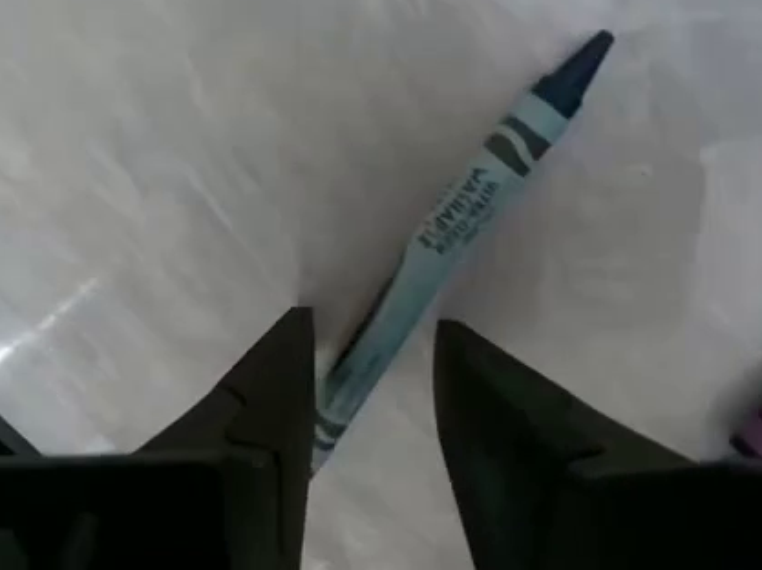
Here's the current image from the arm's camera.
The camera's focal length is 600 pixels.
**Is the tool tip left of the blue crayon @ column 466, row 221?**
Yes.

